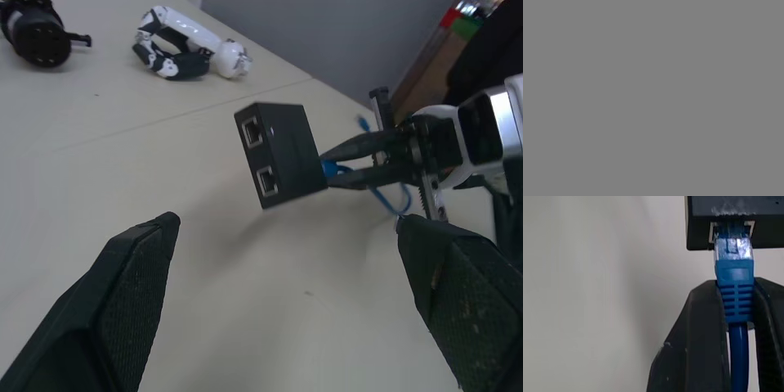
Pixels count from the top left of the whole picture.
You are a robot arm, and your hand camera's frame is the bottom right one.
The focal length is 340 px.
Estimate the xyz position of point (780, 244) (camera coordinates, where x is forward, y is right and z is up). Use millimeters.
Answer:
(104, 41, 16)

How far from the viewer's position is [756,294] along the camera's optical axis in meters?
0.09

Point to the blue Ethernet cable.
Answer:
(735, 279)

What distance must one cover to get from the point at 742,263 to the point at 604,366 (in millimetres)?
86

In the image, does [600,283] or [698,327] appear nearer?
[698,327]

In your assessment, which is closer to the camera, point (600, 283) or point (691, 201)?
point (691, 201)

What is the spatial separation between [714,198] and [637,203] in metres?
0.13

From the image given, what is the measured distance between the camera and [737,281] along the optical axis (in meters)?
0.09

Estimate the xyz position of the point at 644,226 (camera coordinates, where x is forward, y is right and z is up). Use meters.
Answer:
(0.211, -0.005, 0.042)

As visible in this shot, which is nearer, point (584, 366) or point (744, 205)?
point (744, 205)

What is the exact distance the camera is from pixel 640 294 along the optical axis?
18.3 centimetres

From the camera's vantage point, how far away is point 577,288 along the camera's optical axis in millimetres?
166

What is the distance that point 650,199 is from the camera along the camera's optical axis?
227mm

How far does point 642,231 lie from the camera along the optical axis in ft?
0.68

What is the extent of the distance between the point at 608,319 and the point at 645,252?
5.2cm

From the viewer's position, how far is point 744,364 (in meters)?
0.09

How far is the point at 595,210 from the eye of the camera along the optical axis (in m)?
0.20

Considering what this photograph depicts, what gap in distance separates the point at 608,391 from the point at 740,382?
0.246 feet
